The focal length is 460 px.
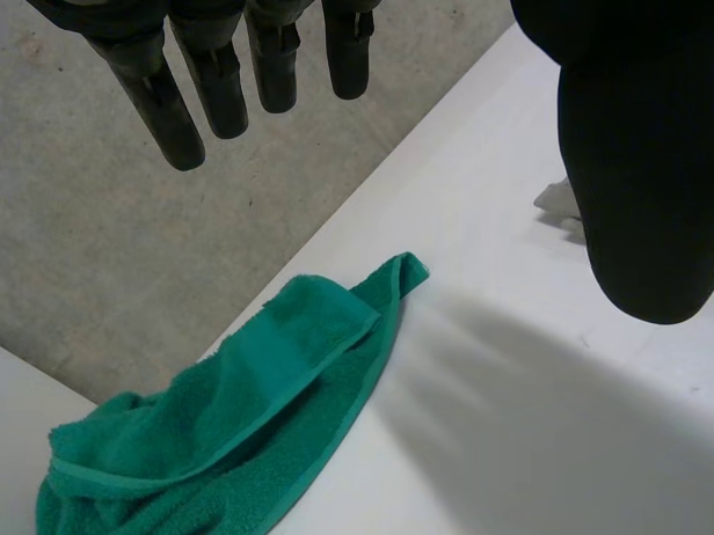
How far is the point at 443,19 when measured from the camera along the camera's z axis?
2.235 feet

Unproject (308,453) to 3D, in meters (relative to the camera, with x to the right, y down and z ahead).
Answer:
(-0.030, 0.115, 0.281)

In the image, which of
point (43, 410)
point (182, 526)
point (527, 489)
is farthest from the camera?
point (43, 410)

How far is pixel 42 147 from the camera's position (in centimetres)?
56.8

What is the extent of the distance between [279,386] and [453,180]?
0.820ft

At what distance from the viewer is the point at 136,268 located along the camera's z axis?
2.067 feet

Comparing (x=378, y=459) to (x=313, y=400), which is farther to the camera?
(x=313, y=400)

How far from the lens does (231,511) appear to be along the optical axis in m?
0.273

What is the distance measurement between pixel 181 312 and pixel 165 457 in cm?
37.1

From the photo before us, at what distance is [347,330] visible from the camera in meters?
0.338

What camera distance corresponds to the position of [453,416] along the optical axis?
0.754ft

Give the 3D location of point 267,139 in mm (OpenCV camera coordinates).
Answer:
(-127, -181, 645)

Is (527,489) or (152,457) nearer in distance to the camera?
(527,489)

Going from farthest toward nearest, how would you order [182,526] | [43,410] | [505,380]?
[43,410], [182,526], [505,380]

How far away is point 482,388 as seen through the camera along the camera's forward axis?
0.751 feet

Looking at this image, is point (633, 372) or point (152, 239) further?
point (152, 239)

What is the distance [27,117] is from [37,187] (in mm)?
84

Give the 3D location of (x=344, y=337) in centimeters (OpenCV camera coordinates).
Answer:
(-0.9, 5.2, 33.4)

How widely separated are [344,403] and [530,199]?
187 mm

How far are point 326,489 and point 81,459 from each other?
0.206m

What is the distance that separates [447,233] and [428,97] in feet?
1.341

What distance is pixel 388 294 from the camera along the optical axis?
0.333 metres

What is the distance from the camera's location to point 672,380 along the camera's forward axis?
0.540 feet
